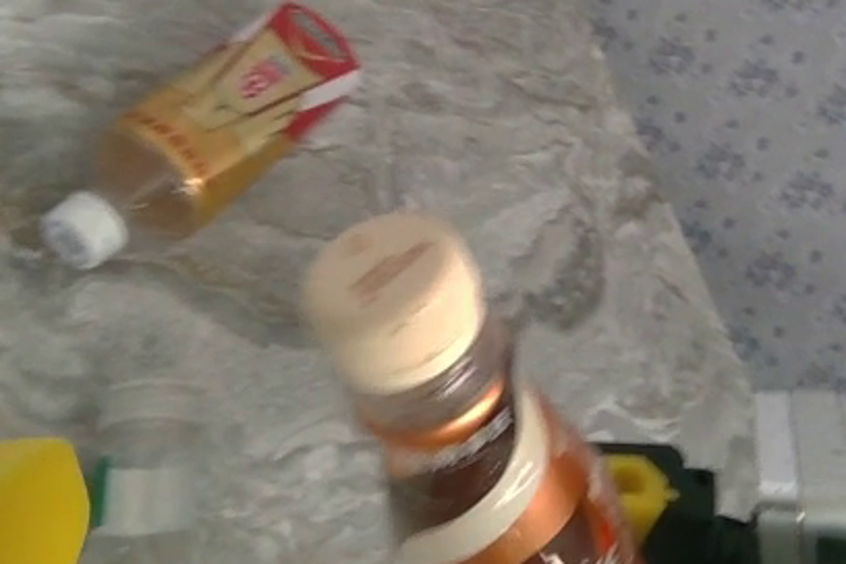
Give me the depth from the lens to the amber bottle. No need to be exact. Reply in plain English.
Relative to the camera, the amber bottle sits at a depth of 380 millimetres.
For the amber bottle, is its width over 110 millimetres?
no
